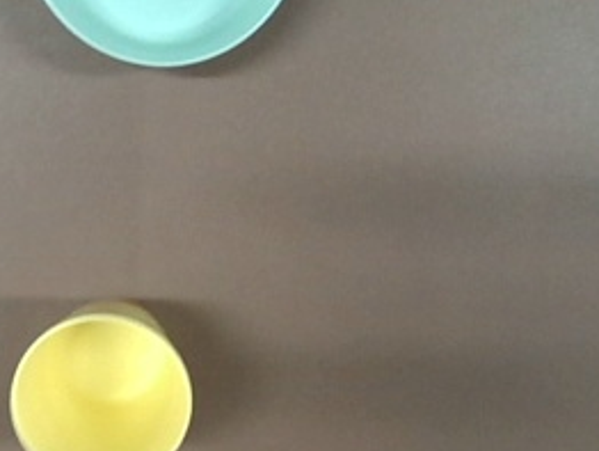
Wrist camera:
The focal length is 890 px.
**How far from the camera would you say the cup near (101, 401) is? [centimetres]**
approximately 44.1 cm

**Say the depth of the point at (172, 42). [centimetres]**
approximately 42.6 cm

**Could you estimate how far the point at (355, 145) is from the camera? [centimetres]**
approximately 45.0 cm

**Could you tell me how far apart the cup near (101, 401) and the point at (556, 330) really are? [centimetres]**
approximately 24.0 cm

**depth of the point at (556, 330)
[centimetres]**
approximately 47.9 cm

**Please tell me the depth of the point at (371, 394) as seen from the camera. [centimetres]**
approximately 46.7 cm

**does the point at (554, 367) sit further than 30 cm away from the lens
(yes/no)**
yes

